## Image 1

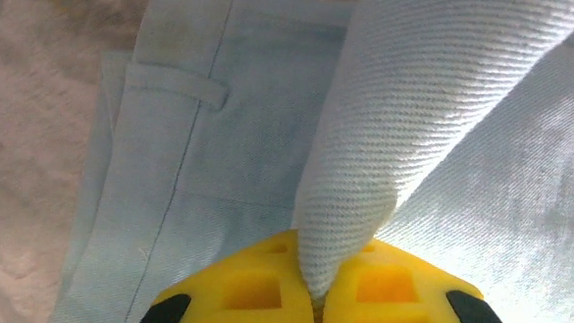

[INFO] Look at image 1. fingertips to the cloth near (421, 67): 2.0 in
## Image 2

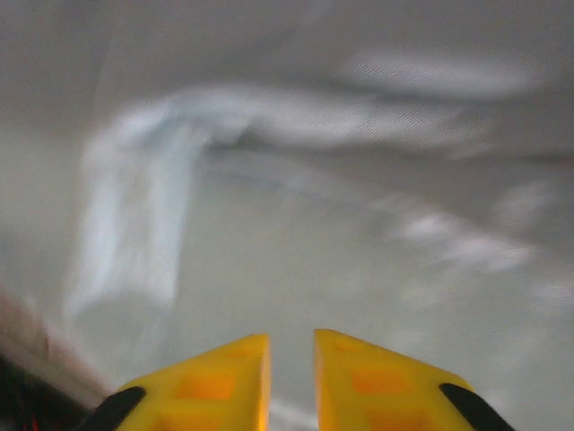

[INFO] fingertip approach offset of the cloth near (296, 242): 5.2 in
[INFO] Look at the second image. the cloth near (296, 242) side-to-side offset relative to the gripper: Right by 0.2 in
